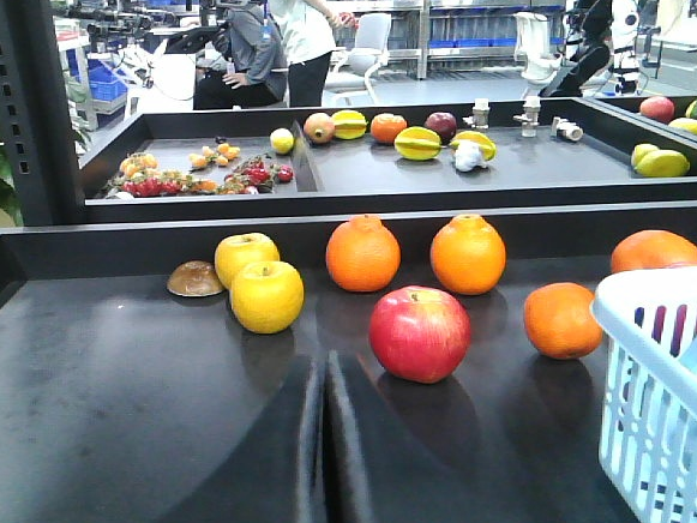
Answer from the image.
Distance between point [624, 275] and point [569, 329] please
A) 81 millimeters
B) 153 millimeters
B)
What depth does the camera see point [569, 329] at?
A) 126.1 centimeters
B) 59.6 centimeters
B)
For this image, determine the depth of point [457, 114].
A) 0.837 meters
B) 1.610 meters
B)
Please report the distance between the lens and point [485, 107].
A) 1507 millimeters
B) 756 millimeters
A)
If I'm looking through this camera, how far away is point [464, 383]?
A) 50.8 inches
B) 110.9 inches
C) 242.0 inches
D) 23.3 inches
D)
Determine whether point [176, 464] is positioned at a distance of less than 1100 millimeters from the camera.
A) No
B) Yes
B)
